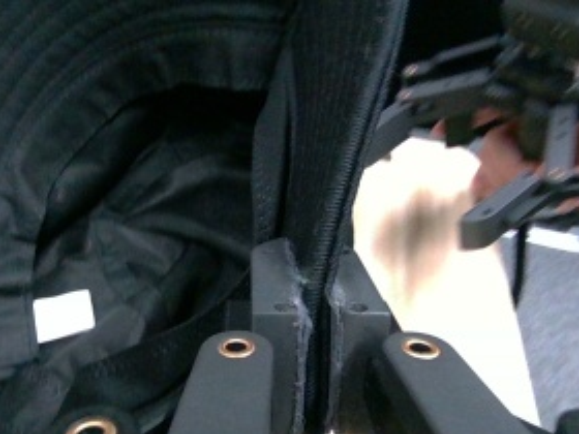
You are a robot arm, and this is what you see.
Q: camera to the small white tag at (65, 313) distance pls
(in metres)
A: 0.244 m.
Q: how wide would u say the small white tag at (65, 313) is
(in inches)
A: 1.2 in.
